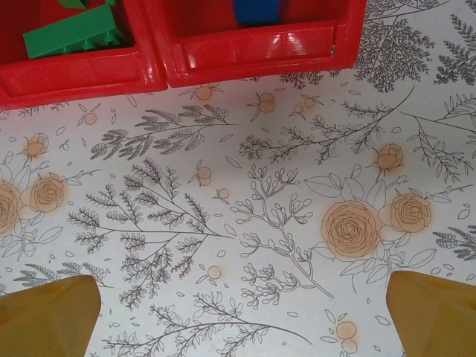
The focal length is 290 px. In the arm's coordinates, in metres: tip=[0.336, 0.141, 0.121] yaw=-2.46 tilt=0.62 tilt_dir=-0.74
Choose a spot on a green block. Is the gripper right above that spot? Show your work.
Green block: pixel (71, 37)
Going straight down, the gripper lands at: (258, 257)
Offset right in the picture ≈ -0.120 m
Offset up in the picture ≈ 0.147 m
Picture right, in the arm's axes = (cos(yaw), sin(yaw)) = (cos(-2.46), sin(-2.46)) = (-0.777, -0.630)
Picture up, in the arm's axes = (-sin(yaw), cos(yaw)) = (0.630, -0.777)
Move = offset right * picture right + offset up * picture up = -0.120 * (-0.777, -0.630) + 0.147 * (0.630, -0.777) = (0.186, -0.039) m
Target = tip + move = (0.336, 0.141) + (0.186, -0.039) = (0.522, 0.102) m
Length of the move = sqrt(0.186^2 + (-0.039)^2) = 0.190 m
Lined up (within 0.02 m)? 0.190 >= 0.02, so no
